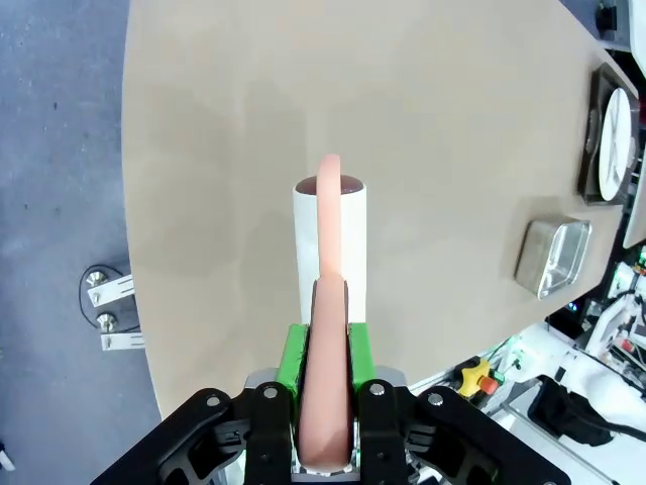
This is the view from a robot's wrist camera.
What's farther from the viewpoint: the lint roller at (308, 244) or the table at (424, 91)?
That's the table.
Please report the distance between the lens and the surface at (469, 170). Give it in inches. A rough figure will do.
I'd say 15 in.
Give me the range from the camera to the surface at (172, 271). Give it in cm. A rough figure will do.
About 26 cm.
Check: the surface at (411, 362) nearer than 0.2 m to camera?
nope
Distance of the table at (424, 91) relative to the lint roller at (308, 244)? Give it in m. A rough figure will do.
Best guess: 0.22 m.
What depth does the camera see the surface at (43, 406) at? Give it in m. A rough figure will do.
1.04 m or so.
